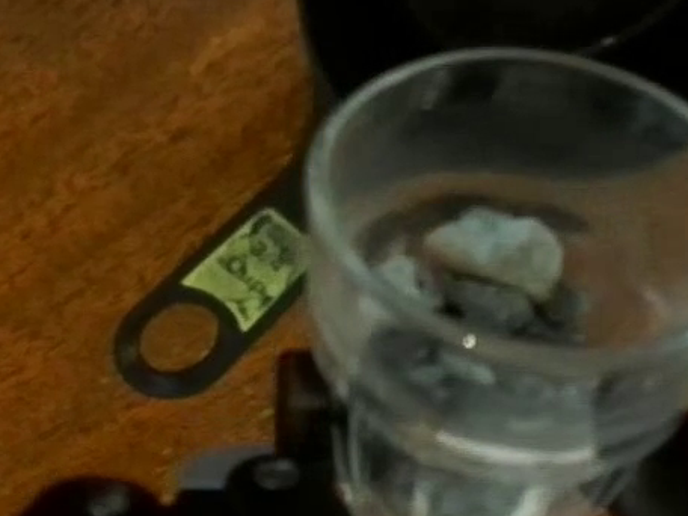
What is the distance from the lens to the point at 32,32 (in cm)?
23.5

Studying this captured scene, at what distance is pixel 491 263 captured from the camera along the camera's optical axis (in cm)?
15.3

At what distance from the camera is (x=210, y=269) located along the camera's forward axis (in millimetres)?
215

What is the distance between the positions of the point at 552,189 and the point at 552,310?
1.7cm

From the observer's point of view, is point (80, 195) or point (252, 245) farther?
point (80, 195)

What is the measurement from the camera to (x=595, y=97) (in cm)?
15.2

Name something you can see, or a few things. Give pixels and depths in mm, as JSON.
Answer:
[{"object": "cup", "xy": [545, 383], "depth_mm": 128}, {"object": "lumps", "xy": [501, 254], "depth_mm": 154}]

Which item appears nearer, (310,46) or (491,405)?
(491,405)

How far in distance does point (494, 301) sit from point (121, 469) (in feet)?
0.56

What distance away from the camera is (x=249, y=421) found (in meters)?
0.28

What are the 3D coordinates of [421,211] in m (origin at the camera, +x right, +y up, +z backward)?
(0.010, 0.006, -0.154)

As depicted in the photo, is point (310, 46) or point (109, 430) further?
point (109, 430)

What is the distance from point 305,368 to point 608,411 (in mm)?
44

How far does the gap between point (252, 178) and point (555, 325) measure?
0.11 metres

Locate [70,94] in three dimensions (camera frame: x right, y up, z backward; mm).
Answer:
(-60, 36, -241)

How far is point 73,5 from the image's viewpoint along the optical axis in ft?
0.76

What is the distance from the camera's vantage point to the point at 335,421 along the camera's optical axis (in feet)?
0.48

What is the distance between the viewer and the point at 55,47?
0.24m
